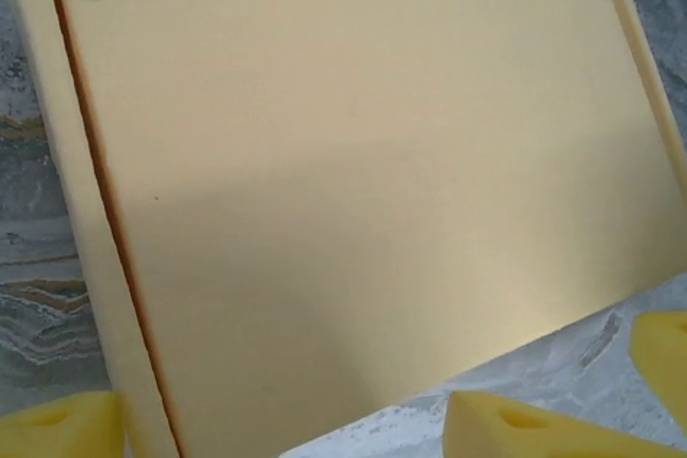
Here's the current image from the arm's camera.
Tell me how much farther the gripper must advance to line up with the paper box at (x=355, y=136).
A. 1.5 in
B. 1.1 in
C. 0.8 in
A
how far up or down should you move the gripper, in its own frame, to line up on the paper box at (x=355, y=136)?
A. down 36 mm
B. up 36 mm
B
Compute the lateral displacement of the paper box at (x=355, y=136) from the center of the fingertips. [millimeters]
Right 14 mm
